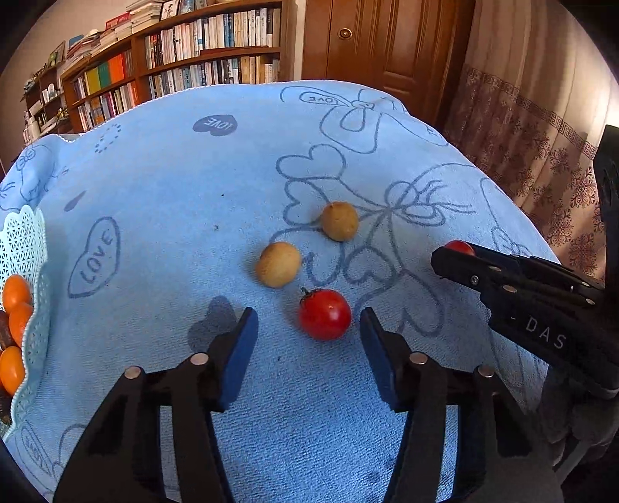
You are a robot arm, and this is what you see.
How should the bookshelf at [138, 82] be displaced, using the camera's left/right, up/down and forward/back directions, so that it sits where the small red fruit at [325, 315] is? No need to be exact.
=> right: 0.93 metres, down: 0.96 metres, back: 0.69 metres
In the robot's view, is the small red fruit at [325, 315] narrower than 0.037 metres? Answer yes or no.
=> yes
